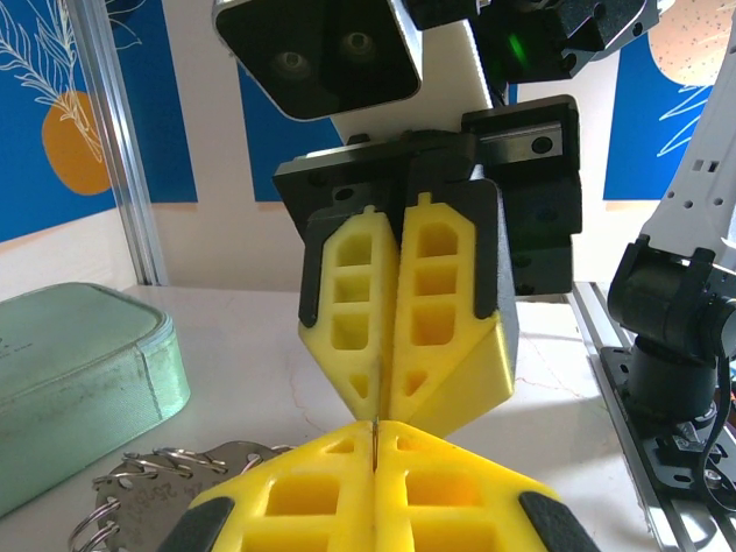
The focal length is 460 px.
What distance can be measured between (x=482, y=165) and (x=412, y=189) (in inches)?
1.01

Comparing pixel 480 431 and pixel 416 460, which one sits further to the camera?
pixel 480 431

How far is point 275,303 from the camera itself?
2.240ft

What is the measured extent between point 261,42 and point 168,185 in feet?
2.566

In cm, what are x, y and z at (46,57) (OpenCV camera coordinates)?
(-47.3, -32.1, 66.8)

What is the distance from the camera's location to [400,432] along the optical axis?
8.4 cm

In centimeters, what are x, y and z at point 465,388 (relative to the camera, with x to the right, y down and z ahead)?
(2.3, 2.7, 11.0)

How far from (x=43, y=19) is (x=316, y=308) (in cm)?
80.5

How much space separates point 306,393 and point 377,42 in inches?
15.85

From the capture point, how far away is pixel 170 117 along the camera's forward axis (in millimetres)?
763

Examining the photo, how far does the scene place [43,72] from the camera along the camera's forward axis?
664 millimetres

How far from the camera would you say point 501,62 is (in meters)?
0.223

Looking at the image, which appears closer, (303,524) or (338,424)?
(303,524)

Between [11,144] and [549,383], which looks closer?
[549,383]

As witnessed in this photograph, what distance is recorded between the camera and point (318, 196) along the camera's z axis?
6.12 inches

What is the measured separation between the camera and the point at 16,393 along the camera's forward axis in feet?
1.110

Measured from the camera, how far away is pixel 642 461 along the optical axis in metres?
0.349
